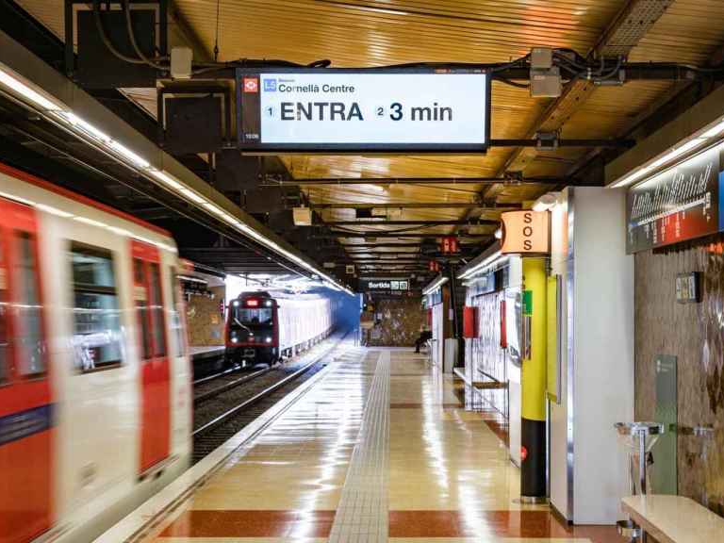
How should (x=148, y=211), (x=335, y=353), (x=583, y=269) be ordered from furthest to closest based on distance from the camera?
(x=335, y=353), (x=148, y=211), (x=583, y=269)

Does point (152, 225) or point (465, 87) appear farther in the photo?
point (152, 225)

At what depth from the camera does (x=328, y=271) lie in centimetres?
2953

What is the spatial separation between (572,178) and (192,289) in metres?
11.9

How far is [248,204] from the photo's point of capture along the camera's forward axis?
43.0 ft

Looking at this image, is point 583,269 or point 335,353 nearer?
point 583,269

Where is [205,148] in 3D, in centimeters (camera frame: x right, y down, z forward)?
(-137, -108, 826)

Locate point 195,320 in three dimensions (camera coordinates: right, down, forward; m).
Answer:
(-7.82, 2.33, 44.07)

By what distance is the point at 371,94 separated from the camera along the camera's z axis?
18.3 ft

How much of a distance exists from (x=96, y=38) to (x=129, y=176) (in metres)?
3.60

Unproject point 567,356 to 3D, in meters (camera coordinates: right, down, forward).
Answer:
(1.65, 0.68, 7.43)

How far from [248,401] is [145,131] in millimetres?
11254

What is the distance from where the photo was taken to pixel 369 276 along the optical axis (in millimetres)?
43229

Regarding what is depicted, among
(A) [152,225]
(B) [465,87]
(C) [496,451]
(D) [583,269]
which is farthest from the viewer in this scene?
(C) [496,451]

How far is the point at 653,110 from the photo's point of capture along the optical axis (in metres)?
8.08

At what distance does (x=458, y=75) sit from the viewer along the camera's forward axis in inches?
221

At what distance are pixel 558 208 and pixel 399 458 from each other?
13.5 ft

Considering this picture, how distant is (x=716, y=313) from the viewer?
5.74 metres

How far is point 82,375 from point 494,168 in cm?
680

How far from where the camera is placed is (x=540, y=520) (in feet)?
24.7

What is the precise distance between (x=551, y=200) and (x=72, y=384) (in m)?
4.17

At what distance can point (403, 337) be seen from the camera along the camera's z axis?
53.6 metres

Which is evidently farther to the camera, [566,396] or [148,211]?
[148,211]
